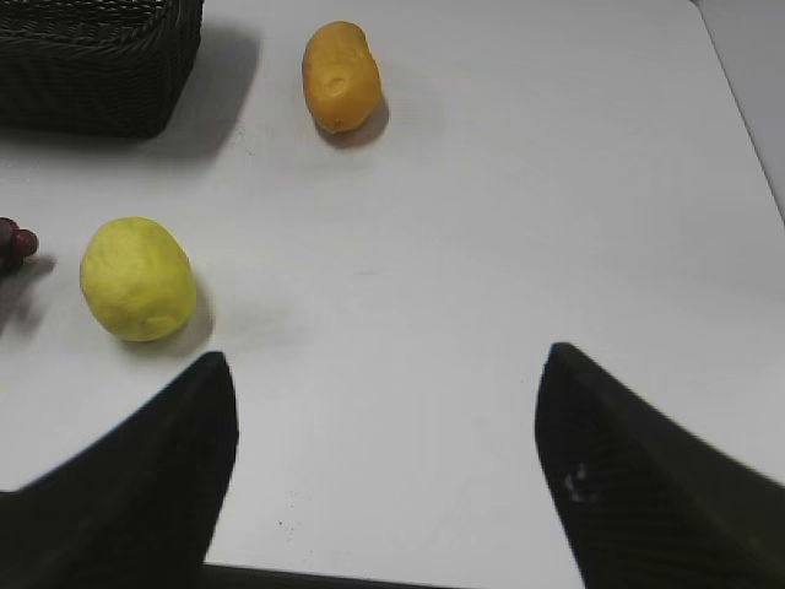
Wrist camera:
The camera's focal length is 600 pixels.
Teleop check — nudging the hand 0.12 m forward, would it still be short of the yellow lemon-like fruit seen at 139,277?
yep
how far left or right do the fingers have to go to be in line with the orange fruit seen at 341,76
Give it in metres.
left: 0.029
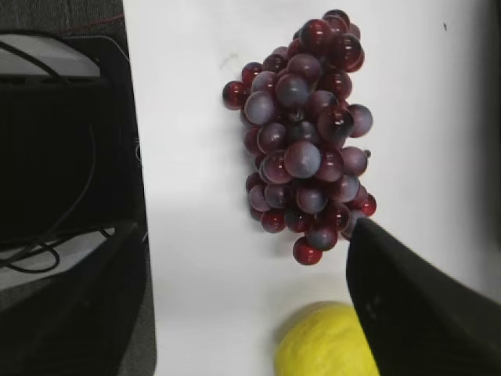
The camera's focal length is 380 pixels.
Teleop check — nudging the hand 0.04 m forward, would it still be short of the grape seen at 307,129?
yep
how far left or right do the fingers have to go to be in line with the grape seen at 307,129
Give it in metres.
right: 0.033
